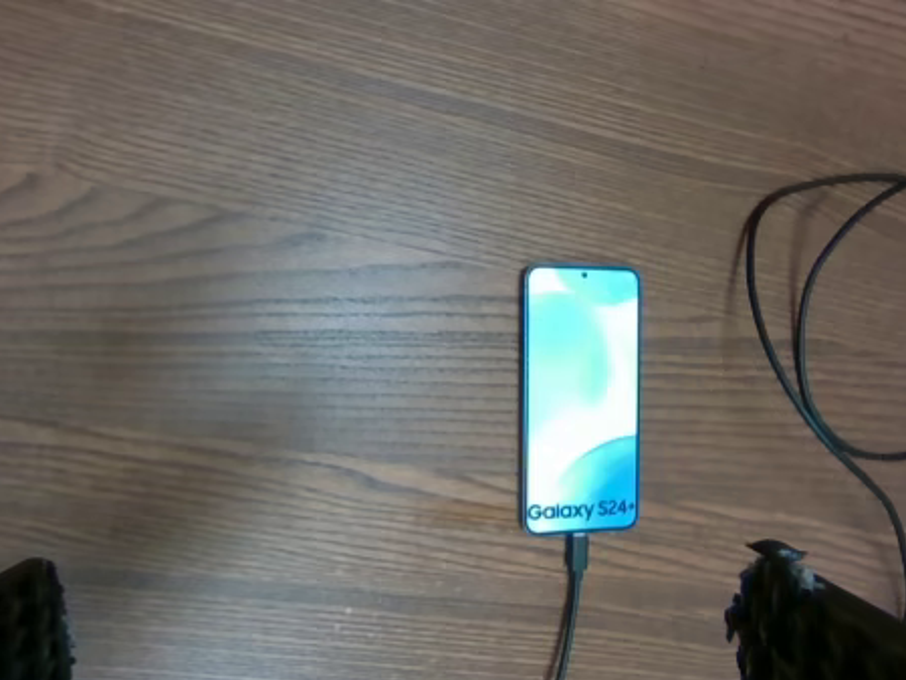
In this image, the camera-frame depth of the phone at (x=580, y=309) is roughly 15.2 inches.
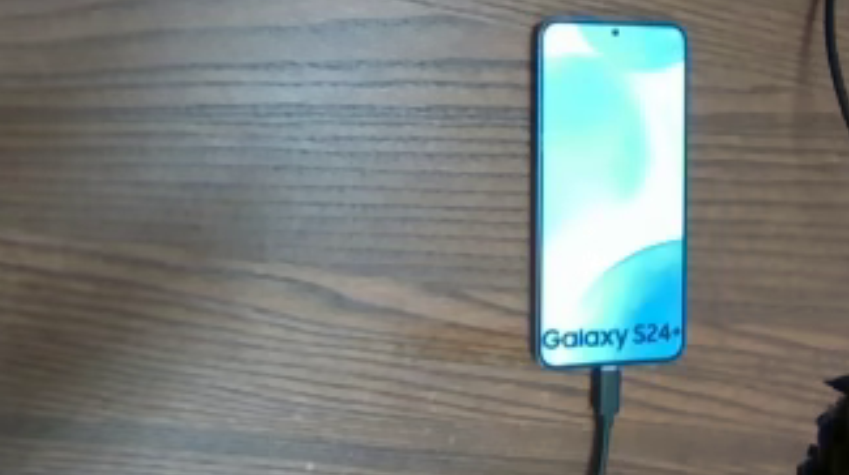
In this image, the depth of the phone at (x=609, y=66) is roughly 15.2 inches.
